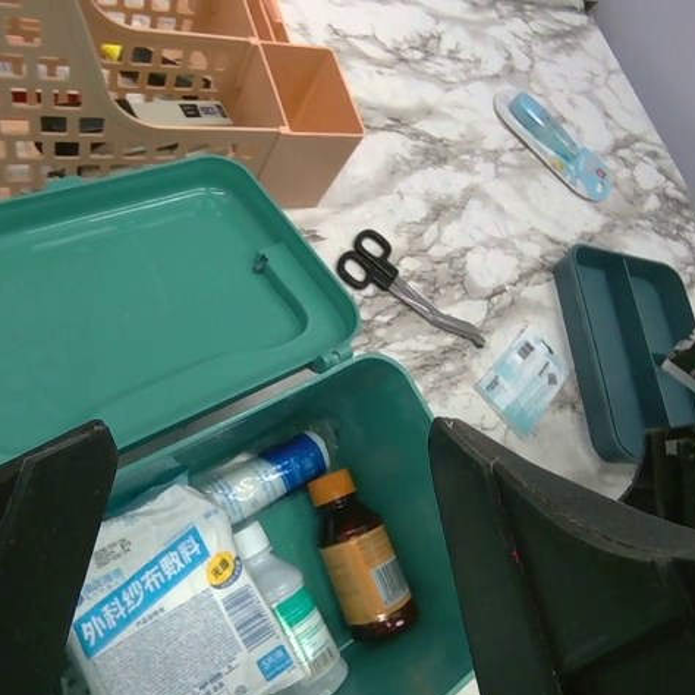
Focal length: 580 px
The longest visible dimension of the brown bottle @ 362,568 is 100mm.
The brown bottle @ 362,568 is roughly 40mm across.
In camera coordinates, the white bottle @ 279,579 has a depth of 319mm.
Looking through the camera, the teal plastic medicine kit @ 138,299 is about 313mm away.
